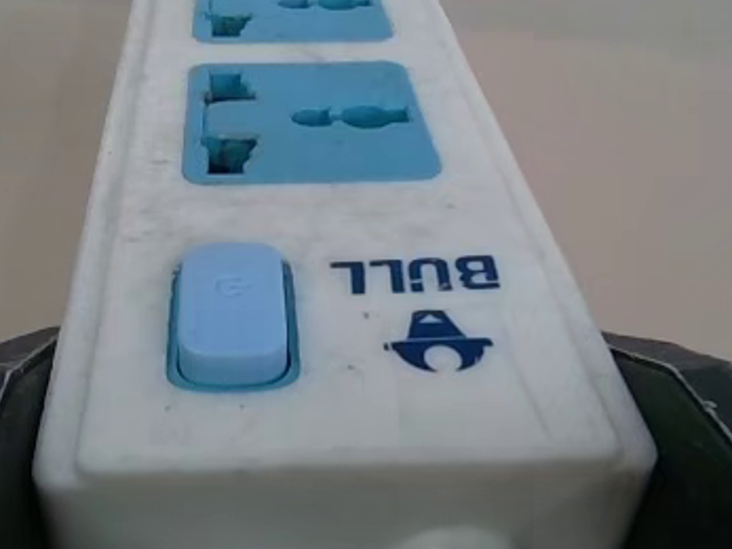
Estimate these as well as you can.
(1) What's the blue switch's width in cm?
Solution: 1.1 centimetres.
